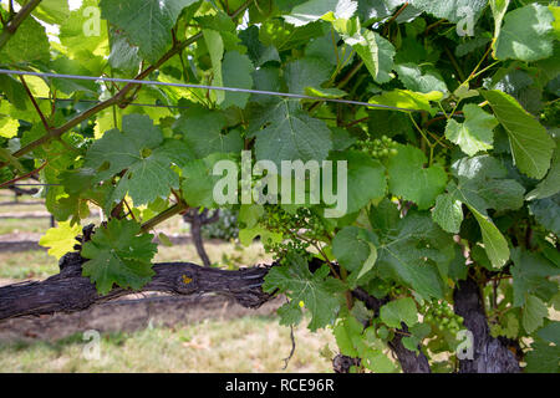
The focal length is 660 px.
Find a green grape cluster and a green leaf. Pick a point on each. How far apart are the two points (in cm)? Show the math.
Green grape cluster: at (290, 230), depth ≈ 112.2 cm
Green leaf: at (138, 159), depth ≈ 93.0 cm
Gap across the image ≈ 24.2 cm
Depth gap = 112.2 − 93.0 = 19.2 cm
Distance = √(gap across the image² + depth gap²) = √(24.2² + 19.2²) = 30.9 cm
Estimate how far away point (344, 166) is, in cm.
94.6
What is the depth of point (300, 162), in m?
0.874
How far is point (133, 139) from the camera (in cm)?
94.3
